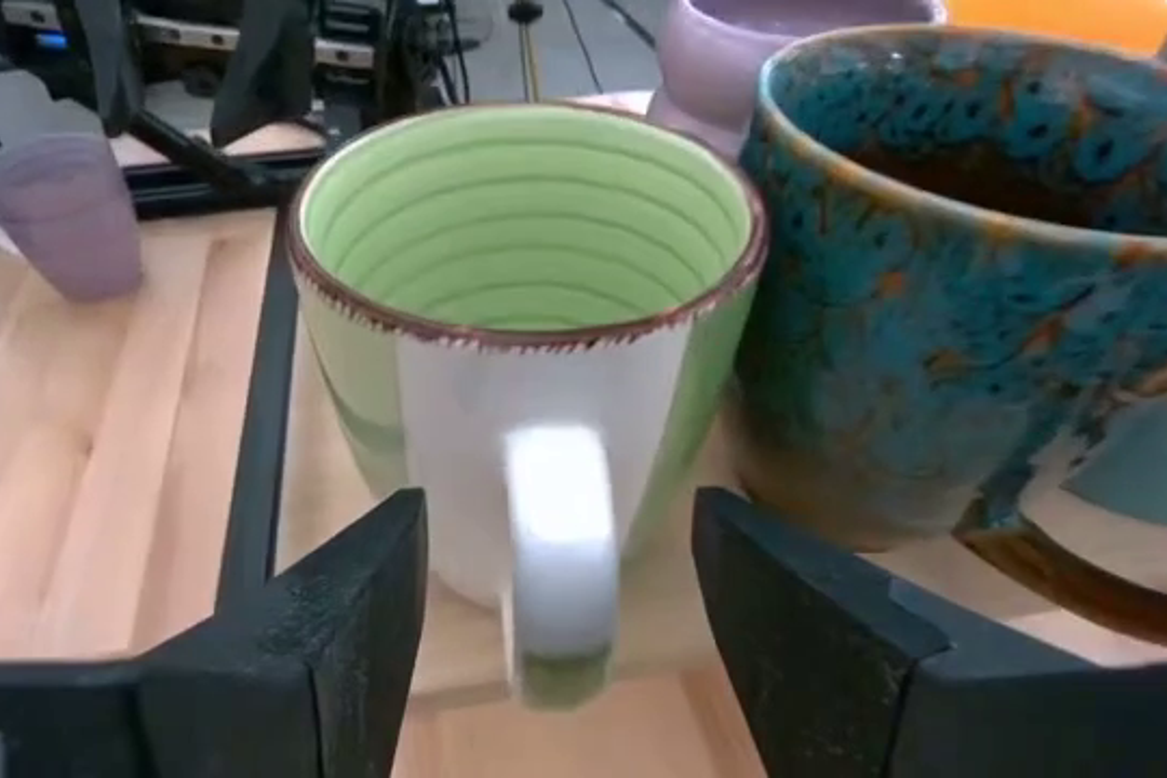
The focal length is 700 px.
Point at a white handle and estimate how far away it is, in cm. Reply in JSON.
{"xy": [562, 595], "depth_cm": 10.3}
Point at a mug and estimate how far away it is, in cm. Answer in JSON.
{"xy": [48, 184], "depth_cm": 45.7}
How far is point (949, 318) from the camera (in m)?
0.120
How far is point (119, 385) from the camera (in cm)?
45.9
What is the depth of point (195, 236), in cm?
59.1
